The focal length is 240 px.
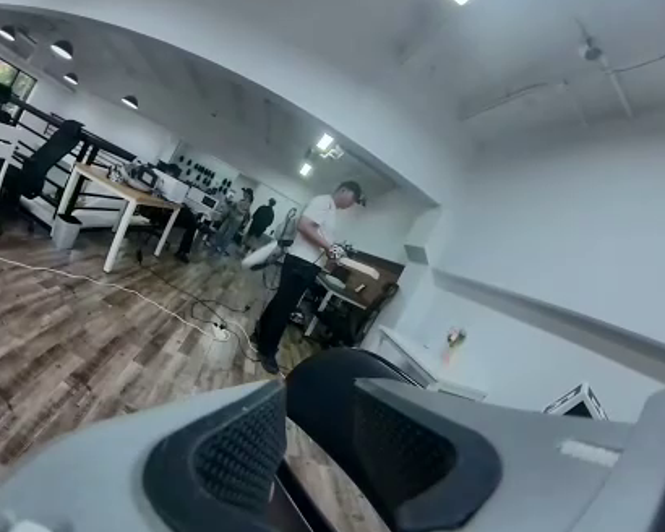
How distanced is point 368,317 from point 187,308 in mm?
1960

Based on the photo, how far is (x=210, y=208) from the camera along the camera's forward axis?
4.547 meters

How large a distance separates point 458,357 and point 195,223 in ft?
11.901

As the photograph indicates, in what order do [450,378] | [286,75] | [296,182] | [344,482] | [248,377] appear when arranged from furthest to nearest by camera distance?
[296,182]
[286,75]
[248,377]
[450,378]
[344,482]

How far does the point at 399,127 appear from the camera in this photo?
7.796ft

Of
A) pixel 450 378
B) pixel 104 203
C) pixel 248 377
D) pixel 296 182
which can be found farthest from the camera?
pixel 296 182

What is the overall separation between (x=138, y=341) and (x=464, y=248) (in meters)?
2.869

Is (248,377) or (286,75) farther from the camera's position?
(286,75)

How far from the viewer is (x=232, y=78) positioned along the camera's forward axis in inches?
77.78

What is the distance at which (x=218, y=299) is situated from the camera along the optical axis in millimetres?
2764

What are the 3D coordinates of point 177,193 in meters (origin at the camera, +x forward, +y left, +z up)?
(2.516, 1.823, 0.858)

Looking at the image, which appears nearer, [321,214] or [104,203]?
[321,214]

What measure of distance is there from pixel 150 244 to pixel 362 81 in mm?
3549

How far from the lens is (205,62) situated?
180.4cm

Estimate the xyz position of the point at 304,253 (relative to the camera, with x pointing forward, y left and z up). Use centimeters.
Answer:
(216.0, 25.2, 10.9)

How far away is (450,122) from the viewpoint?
2.537 metres

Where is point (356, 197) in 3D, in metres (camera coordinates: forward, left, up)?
(2.255, -0.225, 0.651)

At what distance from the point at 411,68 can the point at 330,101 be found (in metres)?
1.141

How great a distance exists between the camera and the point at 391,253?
3.524m

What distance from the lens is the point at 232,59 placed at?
181.4 cm

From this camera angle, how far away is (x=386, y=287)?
2.851m

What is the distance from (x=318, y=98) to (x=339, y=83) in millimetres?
300

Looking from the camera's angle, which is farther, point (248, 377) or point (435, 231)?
point (435, 231)
